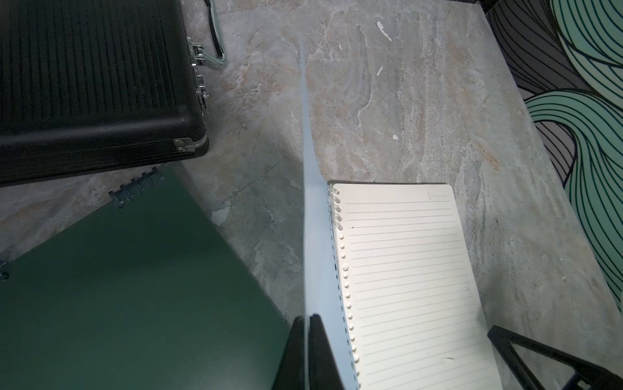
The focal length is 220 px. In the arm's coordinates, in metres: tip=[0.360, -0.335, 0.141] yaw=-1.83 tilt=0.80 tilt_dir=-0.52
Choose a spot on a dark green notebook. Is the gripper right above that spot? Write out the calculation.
Dark green notebook: at (135, 305)
Going straight down, the gripper lands at: (274, 292)
Gap right in the picture ≈ -0.116 m
Gap up in the picture ≈ -0.006 m
Picture right, in the arm's axes = (cos(yaw), sin(yaw)) = (cos(-1.83), sin(-1.83)) = (-0.256, -0.967)
Picture up, in the arm's axes = (-sin(yaw), cos(yaw)) = (0.967, -0.256)
Move = gap right · picture right + gap up · picture up = -0.116 · (-0.256, -0.967) + (-0.006) · (0.967, -0.256) = (0.024, 0.114) m
Target = tip + move = (0.360, -0.335) + (0.024, 0.114) = (0.384, -0.221) m
Length of the move = √(0.024² + 0.114²) = 0.116 m
Lined up (within 0.02 m)? 0.116 ≥ 0.02, so no
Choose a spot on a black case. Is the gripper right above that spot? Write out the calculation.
Black case: at (102, 92)
Going straight down, the gripper lands at: (274, 292)
Gap right in the picture ≈ -0.141 m
Gap up in the picture ≈ 0.137 m
Picture right, in the arm's axes = (cos(yaw), sin(yaw)) = (cos(-1.83), sin(-1.83)) = (-0.256, -0.967)
Picture up, in the arm's axes = (-sin(yaw), cos(yaw)) = (0.967, -0.256)
Move = gap right · picture right + gap up · picture up = -0.141 · (-0.256, -0.967) + 0.137 · (0.967, -0.256) = (0.169, 0.101) m
Target = tip + move = (0.360, -0.335) + (0.169, 0.101) = (0.529, -0.234) m
Length of the move = √(0.169² + 0.101²) = 0.197 m
Lined up (within 0.02 m)? 0.197 ≥ 0.02, so no
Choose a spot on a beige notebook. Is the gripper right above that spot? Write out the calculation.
Beige notebook: at (416, 325)
Going straight down, the gripper lands at: (274, 292)
Gap right in the picture ≈ 0.156 m
Gap up in the picture ≈ -0.035 m
Picture right, in the arm's axes = (cos(yaw), sin(yaw)) = (cos(-1.83), sin(-1.83)) = (-0.256, -0.967)
Picture up, in the arm's axes = (-sin(yaw), cos(yaw)) = (0.967, -0.256)
Move = gap right · picture right + gap up · picture up = 0.156 · (-0.256, -0.967) + (-0.035) · (0.967, -0.256) = (-0.074, -0.142) m
Target = tip + move = (0.360, -0.335) + (-0.074, -0.142) = (0.286, -0.477) m
Length of the move = √((-0.074)² + (-0.142)²) = 0.160 m
Lined up (within 0.02 m)? 0.160 ≥ 0.02, so no
